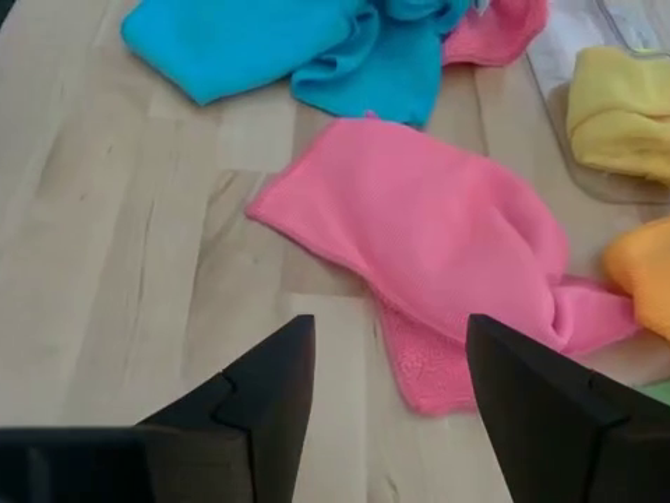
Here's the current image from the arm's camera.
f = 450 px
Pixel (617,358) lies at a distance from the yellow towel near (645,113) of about 0.164 m.
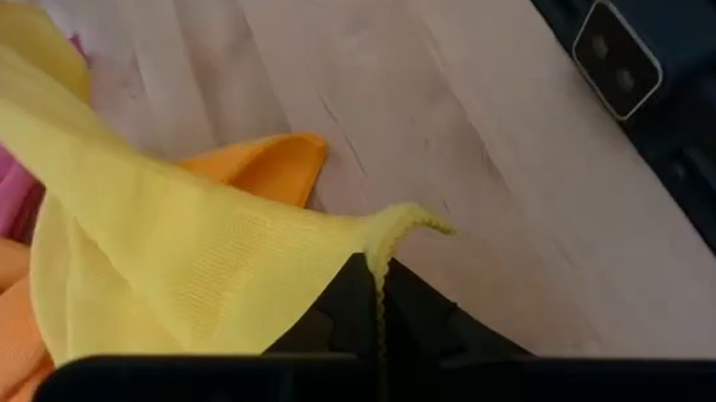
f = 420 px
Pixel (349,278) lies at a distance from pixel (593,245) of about 0.163 m.
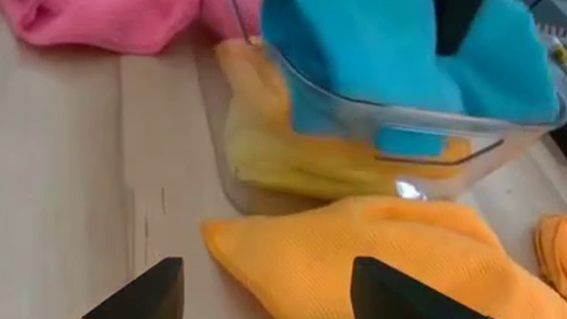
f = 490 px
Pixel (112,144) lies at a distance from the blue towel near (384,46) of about 0.160 m.
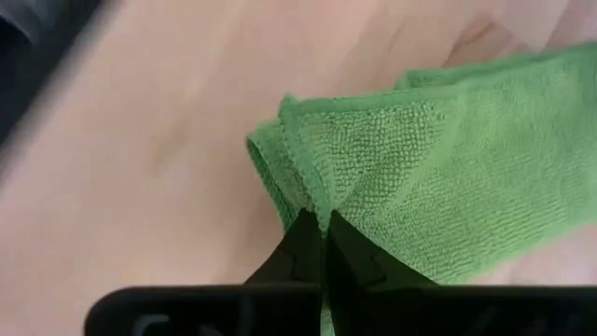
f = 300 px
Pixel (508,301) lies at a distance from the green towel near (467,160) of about 0.132 m.
